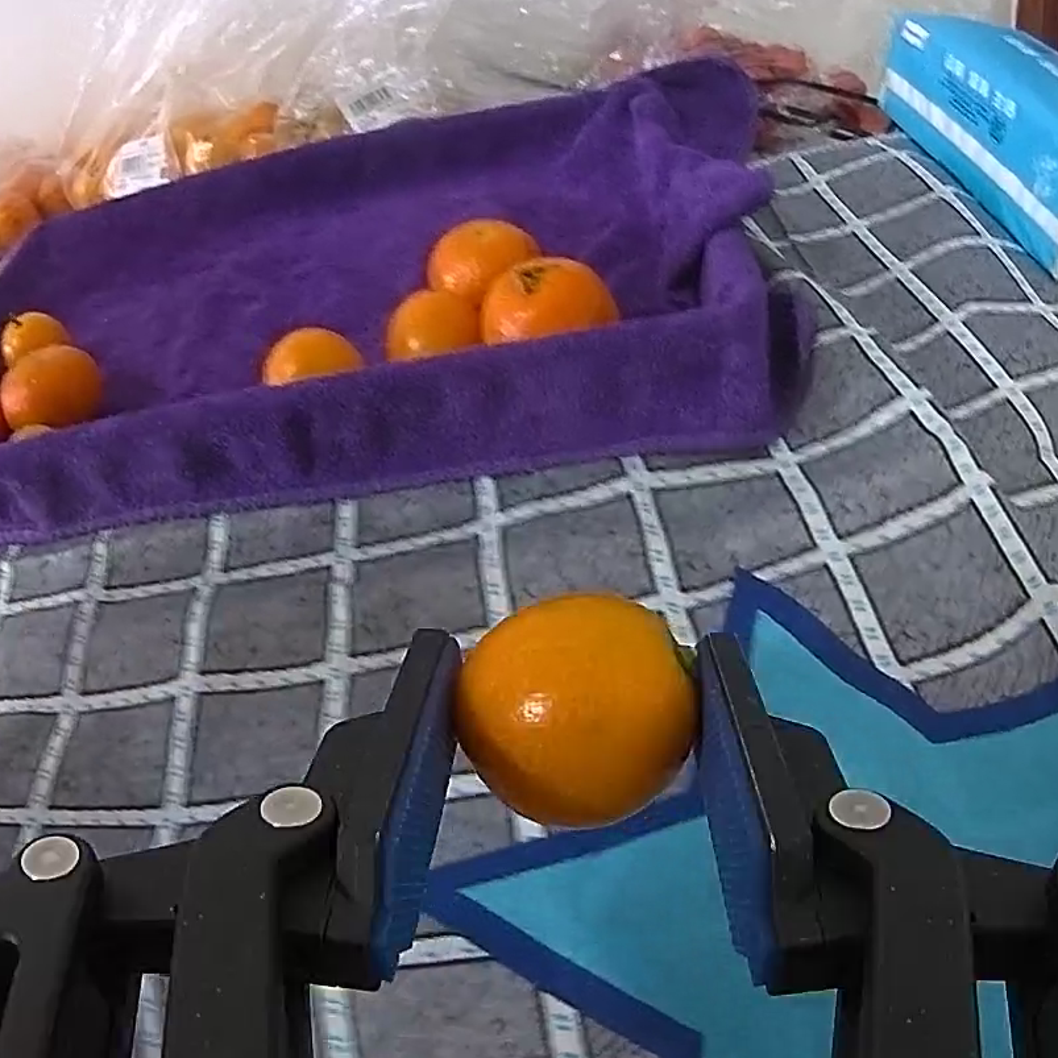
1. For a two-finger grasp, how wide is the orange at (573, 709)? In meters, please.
0.031 meters
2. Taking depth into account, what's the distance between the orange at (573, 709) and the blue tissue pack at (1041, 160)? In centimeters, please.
27.1 centimeters
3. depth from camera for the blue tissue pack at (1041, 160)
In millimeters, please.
252 millimeters
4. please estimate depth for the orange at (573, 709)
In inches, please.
3.8 inches
